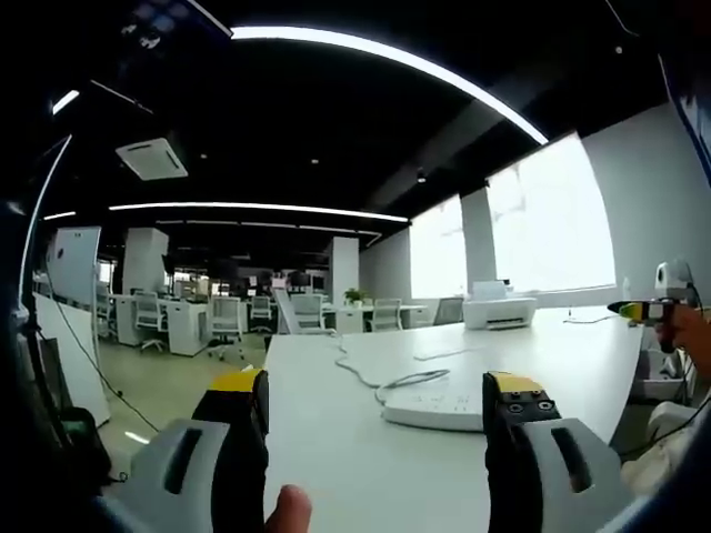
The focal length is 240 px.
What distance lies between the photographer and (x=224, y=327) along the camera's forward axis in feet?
9.17

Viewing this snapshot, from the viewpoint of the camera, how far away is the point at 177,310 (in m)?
2.37

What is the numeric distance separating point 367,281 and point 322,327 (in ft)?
13.47

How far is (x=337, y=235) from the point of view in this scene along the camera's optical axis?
6.20m

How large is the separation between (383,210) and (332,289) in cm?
245.3

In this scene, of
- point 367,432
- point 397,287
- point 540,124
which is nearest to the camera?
point 367,432

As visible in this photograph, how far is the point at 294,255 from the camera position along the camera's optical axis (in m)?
6.21

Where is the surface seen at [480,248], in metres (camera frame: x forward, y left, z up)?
(3.340, -1.694, 0.307)

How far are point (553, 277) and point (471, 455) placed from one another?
116.46 inches

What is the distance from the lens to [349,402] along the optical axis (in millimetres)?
375

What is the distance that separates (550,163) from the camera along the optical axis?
2155mm

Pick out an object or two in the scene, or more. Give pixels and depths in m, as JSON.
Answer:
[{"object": "white power strip", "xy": [433, 408], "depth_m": 0.279}, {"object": "white table", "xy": [333, 444], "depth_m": 0.234}, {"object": "white printer", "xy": [500, 312], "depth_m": 1.139}]

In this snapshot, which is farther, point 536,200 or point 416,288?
point 416,288

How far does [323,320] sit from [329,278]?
279.9cm

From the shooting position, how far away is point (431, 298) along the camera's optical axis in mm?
4463

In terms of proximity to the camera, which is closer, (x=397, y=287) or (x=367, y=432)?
(x=367, y=432)

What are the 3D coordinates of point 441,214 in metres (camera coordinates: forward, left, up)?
(4.306, -1.363, 1.028)

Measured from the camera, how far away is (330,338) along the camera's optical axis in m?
1.08
